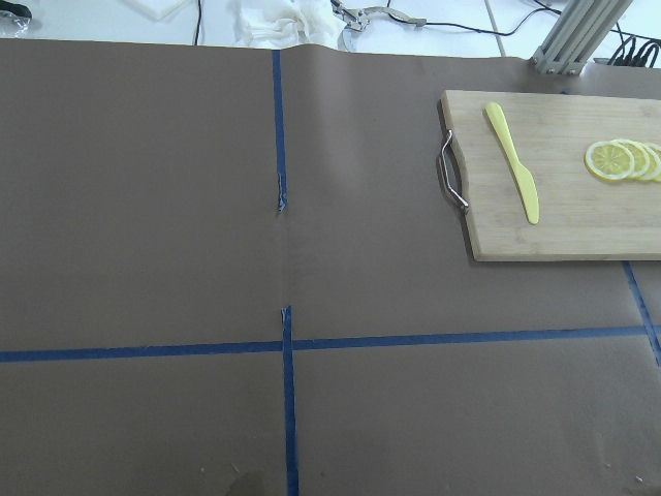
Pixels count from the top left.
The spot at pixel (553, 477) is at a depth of 45 centimeters.
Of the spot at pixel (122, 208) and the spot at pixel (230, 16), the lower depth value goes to the spot at pixel (122, 208).
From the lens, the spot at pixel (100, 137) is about 54 centimeters away.
